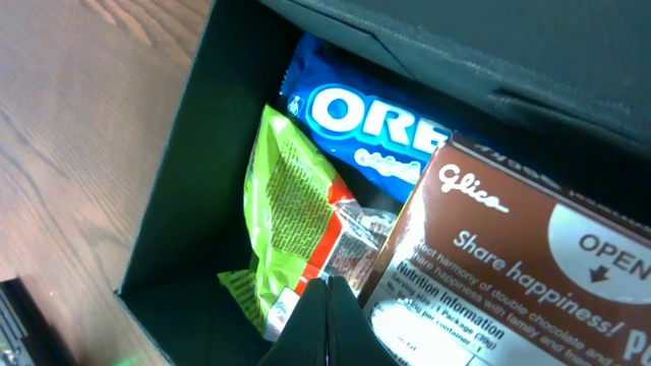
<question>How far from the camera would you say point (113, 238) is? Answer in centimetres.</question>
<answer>About 33.5 centimetres from the camera.</answer>
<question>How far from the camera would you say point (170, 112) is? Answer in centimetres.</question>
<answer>About 28.0 centimetres from the camera.</answer>
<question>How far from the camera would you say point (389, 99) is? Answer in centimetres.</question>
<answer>About 14.8 centimetres from the camera.</answer>
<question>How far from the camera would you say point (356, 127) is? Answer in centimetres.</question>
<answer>About 15.1 centimetres from the camera.</answer>
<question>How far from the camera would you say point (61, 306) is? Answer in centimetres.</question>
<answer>About 40.1 centimetres from the camera.</answer>
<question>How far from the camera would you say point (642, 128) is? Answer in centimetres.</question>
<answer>About 7.2 centimetres from the camera.</answer>
